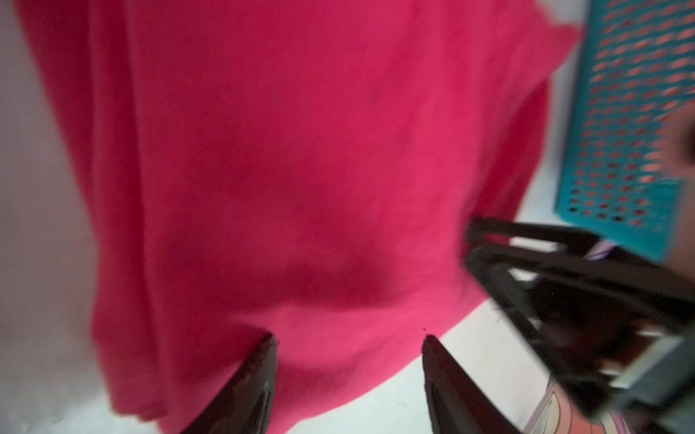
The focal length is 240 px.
- delta to the fabric @ x=249, y=179 (gripper frame): left: 3 centimetres, up: 6 centimetres, forward: 2 centimetres
- the teal basket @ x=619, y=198 left/right of gripper: right
- the teal basket depth along approach from the fingertips: 17 centimetres
